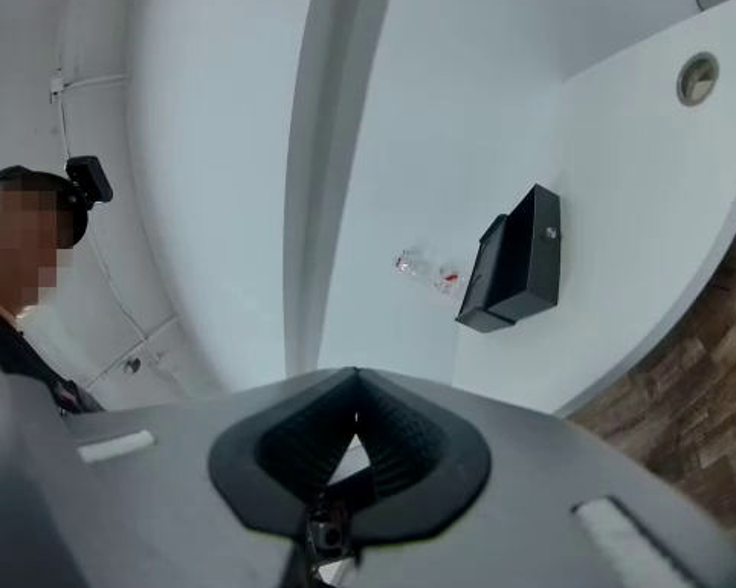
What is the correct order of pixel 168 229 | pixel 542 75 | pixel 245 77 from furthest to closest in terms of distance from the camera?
1. pixel 168 229
2. pixel 245 77
3. pixel 542 75

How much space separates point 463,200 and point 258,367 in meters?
1.742

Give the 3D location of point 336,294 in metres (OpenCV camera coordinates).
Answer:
(-0.146, 0.002, 1.075)

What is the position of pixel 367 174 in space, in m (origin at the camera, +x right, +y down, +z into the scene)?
(0.000, -0.396, 0.705)

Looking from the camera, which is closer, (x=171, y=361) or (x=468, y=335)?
(x=468, y=335)

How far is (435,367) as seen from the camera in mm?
1103

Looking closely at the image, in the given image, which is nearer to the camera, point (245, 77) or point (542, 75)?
point (542, 75)

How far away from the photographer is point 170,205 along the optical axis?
110.1cm

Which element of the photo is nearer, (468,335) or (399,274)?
(468,335)

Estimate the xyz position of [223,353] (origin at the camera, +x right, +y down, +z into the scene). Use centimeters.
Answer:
(-133.0, 59.1, 193.9)

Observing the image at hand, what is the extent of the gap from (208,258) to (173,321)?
162.2cm

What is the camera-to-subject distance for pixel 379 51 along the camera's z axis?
0.450 meters

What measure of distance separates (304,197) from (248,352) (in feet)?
4.299

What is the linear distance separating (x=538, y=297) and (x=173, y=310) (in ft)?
9.738

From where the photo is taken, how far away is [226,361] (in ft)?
6.634

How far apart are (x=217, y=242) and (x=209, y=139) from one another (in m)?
0.514

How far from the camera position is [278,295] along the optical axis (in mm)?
1028

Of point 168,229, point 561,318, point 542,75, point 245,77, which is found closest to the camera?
point 561,318

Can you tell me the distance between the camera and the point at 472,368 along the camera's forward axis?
519mm

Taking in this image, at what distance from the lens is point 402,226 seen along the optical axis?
76.8 cm

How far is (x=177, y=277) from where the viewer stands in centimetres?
156.6

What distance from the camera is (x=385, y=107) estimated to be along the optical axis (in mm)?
556

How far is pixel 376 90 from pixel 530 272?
654 millimetres
